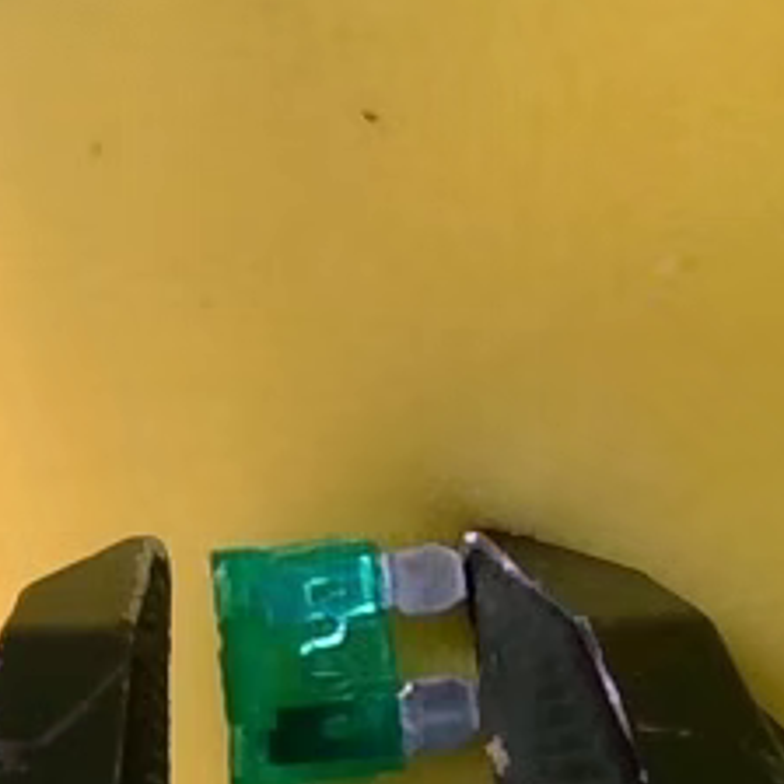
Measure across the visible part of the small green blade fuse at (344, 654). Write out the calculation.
Physical size ≈ 1.7 cm
Edges: (333, 540), (357, 780)
Size in pixels = sqrt((357 - 333)^2 + (780 - 540)^2) = 241 px
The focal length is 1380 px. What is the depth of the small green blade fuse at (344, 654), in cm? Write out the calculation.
Depth = focal length * physical size / size in pixels = 1380 * 1.7 / 241 = 9.7 cm
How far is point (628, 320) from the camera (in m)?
0.085
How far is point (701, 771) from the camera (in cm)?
6.9
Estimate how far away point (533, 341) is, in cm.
8.9
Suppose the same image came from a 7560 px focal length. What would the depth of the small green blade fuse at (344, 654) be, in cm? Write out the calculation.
Depth = focal length * physical size / size in pixels = 7560 * 1.7 / 241 = 53.3 cm
